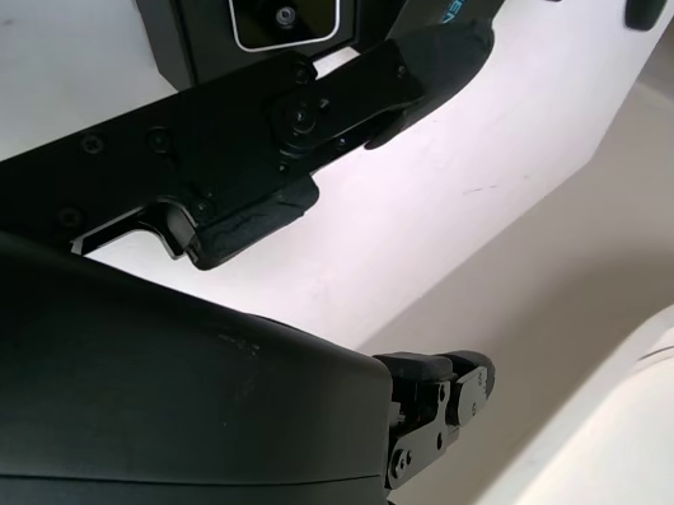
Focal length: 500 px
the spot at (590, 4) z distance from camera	0.461m.
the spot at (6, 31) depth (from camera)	0.173m.
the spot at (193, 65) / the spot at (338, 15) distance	0.064m.
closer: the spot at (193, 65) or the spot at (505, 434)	The spot at (193, 65).
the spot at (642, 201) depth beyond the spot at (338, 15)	0.619m.
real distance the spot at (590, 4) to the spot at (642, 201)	0.477m.
